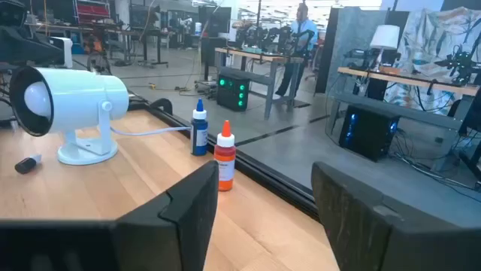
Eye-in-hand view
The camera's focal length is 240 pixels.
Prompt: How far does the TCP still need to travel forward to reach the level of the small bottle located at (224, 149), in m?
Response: Roughly 0.269 m.

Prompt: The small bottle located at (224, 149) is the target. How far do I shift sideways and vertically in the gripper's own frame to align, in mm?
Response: Go 36 mm left and 107 mm down.

